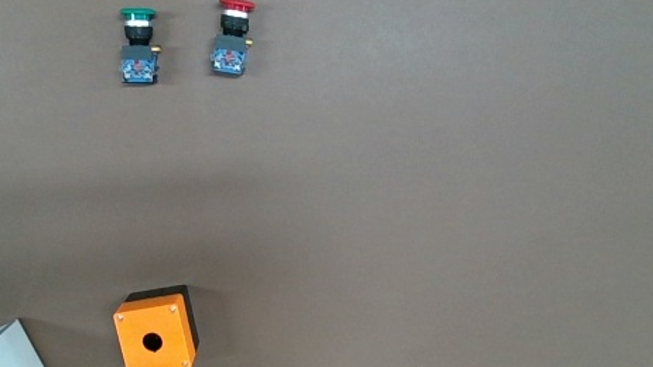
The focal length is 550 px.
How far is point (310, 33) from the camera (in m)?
0.595
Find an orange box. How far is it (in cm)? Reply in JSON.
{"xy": [154, 321], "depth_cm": 59.0}
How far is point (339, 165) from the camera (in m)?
0.618
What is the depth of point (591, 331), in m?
0.643
